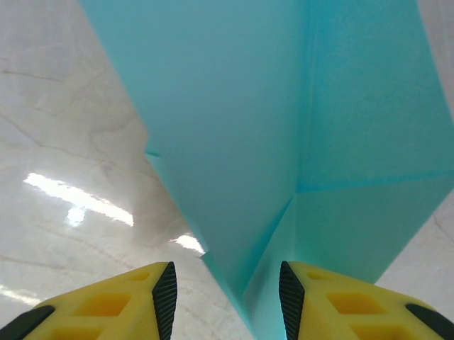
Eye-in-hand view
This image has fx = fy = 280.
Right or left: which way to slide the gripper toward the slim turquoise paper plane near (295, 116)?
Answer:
right
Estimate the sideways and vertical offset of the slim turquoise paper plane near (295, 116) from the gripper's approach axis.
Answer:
right by 2.6 cm, then up by 4.4 cm
